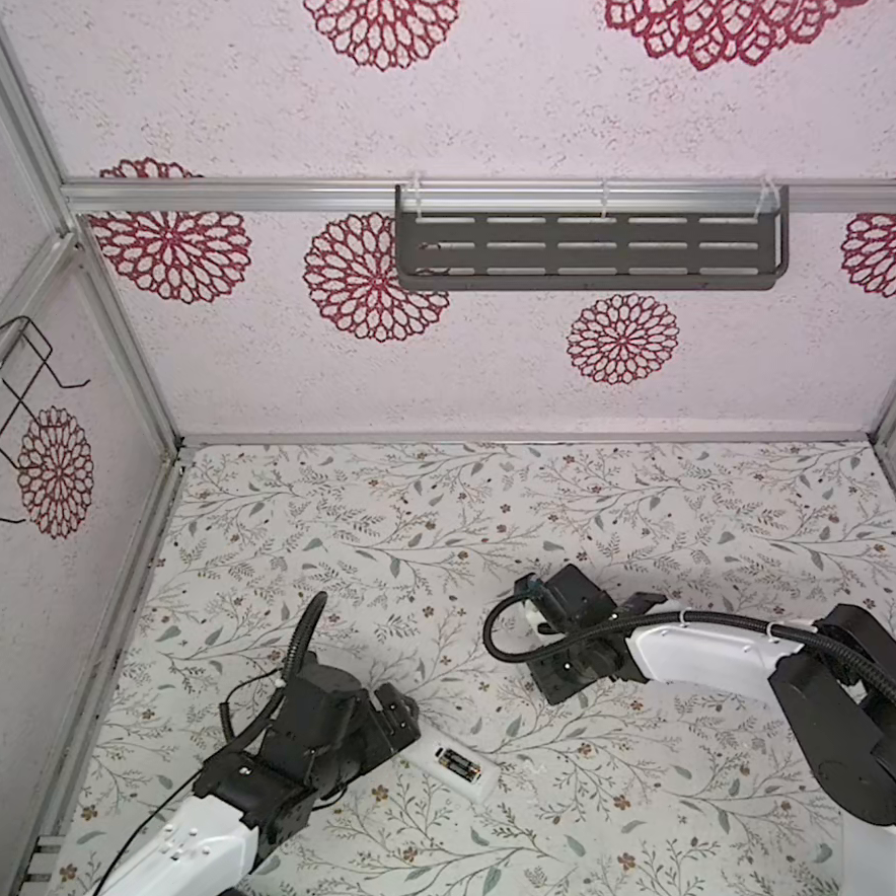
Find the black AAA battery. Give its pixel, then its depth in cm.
(458, 763), 87.7 cm
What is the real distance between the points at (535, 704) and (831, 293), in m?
0.717
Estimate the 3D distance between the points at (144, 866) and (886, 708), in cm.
52.6
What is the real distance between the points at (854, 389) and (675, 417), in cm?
28.8
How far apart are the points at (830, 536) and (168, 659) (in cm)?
94.2
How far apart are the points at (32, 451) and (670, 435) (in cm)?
93.0
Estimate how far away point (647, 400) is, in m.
1.243
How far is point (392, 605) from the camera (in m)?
1.039
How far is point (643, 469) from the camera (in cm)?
120.2
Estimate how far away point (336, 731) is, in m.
0.675
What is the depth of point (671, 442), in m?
1.241
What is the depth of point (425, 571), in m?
1.075
